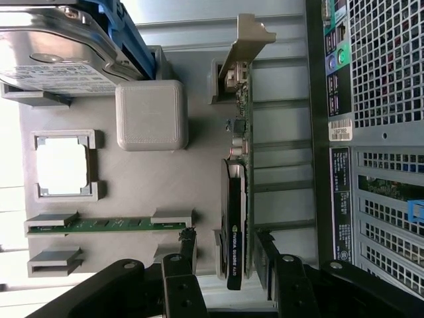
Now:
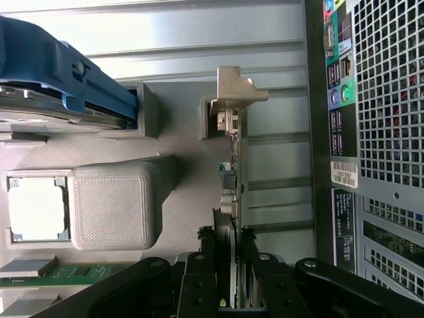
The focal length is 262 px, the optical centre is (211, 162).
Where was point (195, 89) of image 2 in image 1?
[205, 58]
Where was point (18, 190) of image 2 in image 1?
[45, 148]
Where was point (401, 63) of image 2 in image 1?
[387, 18]
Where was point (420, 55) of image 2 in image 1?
[403, 7]
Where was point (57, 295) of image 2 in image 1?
[79, 248]
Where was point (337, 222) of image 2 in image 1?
[335, 179]
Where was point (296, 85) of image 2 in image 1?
[296, 55]
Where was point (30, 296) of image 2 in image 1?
[54, 248]
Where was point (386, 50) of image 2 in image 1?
[375, 9]
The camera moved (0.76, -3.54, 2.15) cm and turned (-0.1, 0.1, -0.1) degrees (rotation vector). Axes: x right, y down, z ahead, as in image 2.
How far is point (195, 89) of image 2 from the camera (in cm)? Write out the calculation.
In image 1: (205, 58)
Lens distortion: small
Without the rotation = (205, 58) rotated by (0.1, -0.1, 0.1) degrees = (205, 57)
Parallax in y = 57 − 89 = -32 px
Pixels from centre = 57 − 162 = -105 px
Depth = (focal length × move down − pixels from centre × move ahead) / parallax = (262 × (-3.54) − (-105) × 2.15) / (-32) = (-927.48 − (-225.75)) / (-32) = -701.73 / (-32) = 21.9 cm
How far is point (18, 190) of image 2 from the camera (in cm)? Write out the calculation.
In image 1: (45, 148)
Lens distortion: small
Without the rotation = (45, 148) rotated by (0.1, -0.1, 0.1) degrees = (44, 147)
Parallax in y = 147 − 190 = -43 px
Pixels from centre = 147 − 162 = -15 px
Depth = (focal length × move down − pixels from centre × move ahead) / parallax = (262 × (-3.54) − (-15) × 2.15) / (-43) = (-927.48 − (-32.25)) / (-43) = -895.23 / (-43) = 20.8 cm
